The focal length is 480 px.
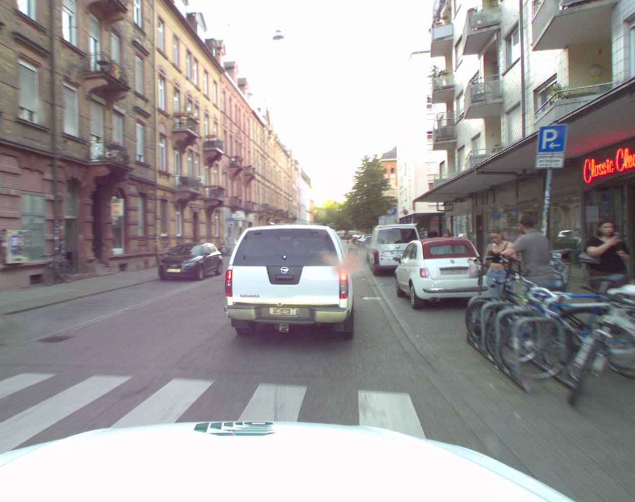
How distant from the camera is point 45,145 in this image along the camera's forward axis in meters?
15.1

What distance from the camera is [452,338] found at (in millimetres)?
7598

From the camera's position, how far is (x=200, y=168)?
110ft

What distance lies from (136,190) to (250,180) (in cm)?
2762

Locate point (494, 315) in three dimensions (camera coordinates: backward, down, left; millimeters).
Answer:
(-6783, 807, -2174)

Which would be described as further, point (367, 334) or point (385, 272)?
point (385, 272)

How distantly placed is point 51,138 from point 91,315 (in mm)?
9094

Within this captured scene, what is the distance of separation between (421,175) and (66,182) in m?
35.5

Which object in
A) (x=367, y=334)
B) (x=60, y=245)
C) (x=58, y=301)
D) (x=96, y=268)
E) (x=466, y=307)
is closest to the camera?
(x=466, y=307)

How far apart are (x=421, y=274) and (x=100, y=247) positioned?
14507 millimetres

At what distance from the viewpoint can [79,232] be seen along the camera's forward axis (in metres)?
17.6

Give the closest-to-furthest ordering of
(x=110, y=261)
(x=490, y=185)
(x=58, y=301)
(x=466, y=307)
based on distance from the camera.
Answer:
(x=466, y=307) < (x=58, y=301) < (x=110, y=261) < (x=490, y=185)

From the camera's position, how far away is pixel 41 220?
15.0 m

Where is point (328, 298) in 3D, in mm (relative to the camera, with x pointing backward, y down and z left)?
(-6631, 629, -80)

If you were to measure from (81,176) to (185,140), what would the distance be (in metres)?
11.6

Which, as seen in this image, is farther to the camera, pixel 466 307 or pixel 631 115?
pixel 631 115

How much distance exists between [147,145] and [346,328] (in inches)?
798

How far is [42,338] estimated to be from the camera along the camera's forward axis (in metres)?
7.56

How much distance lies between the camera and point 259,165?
5739cm

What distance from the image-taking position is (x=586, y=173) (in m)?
14.2

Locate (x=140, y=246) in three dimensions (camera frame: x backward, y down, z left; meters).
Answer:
(-23.18, -0.24, 9.04)

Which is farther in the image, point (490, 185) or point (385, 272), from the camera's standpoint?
point (490, 185)

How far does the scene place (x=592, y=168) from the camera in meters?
13.8
